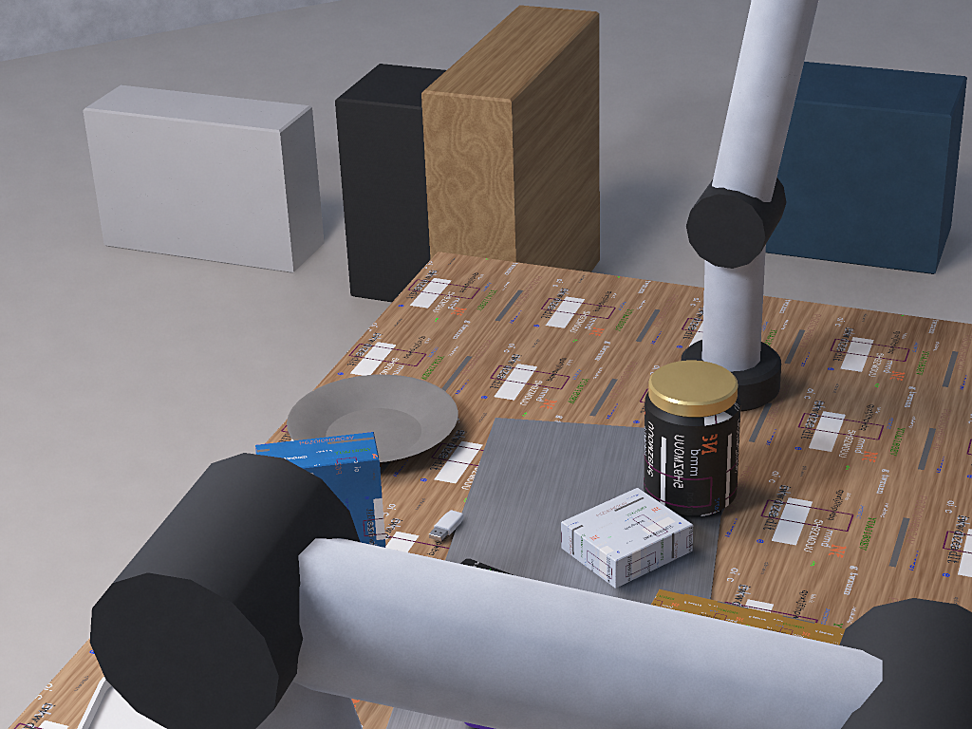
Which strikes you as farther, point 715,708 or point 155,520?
point 155,520

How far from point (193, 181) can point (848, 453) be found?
206.0cm

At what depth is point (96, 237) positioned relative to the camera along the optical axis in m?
3.579

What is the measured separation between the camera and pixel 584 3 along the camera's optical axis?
4813mm

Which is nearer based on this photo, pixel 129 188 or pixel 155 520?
pixel 155 520

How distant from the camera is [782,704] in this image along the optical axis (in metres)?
0.755

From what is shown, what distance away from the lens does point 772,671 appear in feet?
2.497

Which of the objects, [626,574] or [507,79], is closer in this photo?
[626,574]

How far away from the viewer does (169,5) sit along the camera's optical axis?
4.695 m

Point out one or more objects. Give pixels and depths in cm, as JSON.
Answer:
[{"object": "jar", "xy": [692, 438], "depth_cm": 144.8}, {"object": "box", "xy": [626, 537], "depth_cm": 142.2}]

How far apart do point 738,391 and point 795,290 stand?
5.505 feet

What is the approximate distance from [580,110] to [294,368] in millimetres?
691

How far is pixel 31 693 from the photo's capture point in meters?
2.325

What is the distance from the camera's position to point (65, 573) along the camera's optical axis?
2559 mm

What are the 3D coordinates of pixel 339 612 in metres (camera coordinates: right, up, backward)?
(-0.063, -0.106, -0.746)

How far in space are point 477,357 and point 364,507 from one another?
0.472 metres

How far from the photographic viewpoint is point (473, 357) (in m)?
1.758

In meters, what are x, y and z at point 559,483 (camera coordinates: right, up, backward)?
(0.065, -0.106, -1.546)
